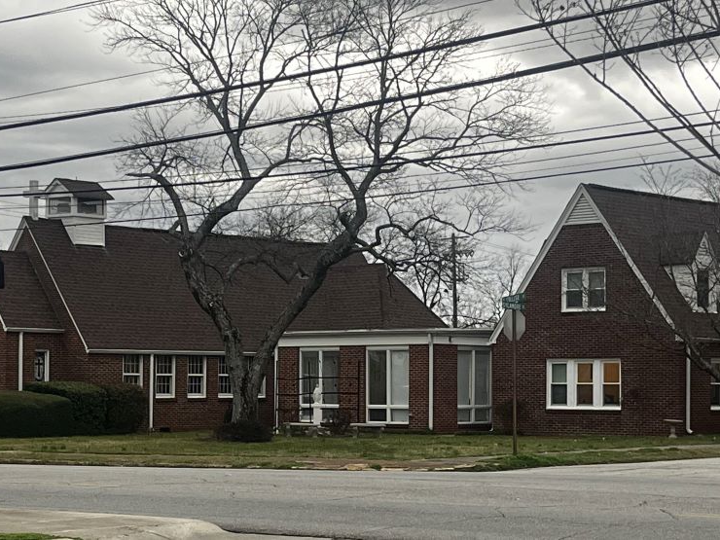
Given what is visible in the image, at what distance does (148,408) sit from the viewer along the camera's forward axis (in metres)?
44.9

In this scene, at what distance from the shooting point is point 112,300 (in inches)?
1829

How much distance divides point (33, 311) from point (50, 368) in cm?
206

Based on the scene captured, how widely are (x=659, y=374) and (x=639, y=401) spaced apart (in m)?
1.03

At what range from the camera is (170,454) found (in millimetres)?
29893

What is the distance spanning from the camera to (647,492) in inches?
708

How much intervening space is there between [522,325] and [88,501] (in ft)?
37.8

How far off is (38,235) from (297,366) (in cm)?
1049

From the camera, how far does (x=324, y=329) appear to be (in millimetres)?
48546

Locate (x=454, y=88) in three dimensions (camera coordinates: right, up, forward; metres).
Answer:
(1.44, 2.76, 19.42)

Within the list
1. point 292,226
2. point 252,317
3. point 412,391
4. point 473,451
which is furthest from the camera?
point 252,317

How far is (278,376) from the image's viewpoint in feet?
151

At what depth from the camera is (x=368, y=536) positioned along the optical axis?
1393 cm

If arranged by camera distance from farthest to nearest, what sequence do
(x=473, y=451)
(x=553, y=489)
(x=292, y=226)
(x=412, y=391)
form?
(x=412, y=391) → (x=292, y=226) → (x=473, y=451) → (x=553, y=489)

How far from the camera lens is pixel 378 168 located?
34.5 m

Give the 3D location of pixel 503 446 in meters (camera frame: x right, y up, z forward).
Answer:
(3.61, -4.43, 32.26)

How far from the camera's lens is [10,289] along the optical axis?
44.3m

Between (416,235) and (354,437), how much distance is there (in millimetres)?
6926

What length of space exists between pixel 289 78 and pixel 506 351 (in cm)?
2348

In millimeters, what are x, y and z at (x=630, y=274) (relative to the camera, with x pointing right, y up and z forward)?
(8304, -149, 39377)

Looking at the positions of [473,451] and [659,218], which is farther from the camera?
[659,218]

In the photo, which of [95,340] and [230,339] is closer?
[230,339]

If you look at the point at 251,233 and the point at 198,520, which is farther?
the point at 251,233
